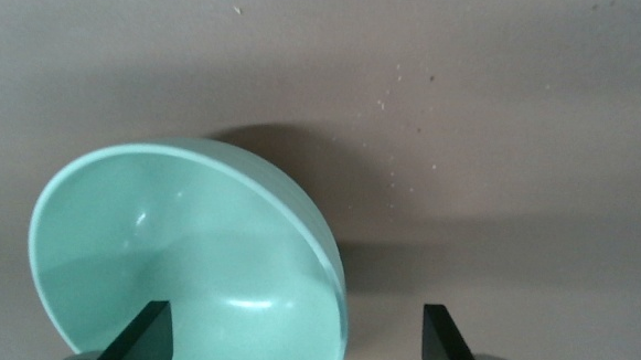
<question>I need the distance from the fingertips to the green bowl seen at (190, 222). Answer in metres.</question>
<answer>approx. 0.082 metres</answer>
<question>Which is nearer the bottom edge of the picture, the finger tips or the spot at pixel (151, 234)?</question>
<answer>the finger tips</answer>
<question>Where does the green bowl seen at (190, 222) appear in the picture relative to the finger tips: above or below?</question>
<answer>above</answer>
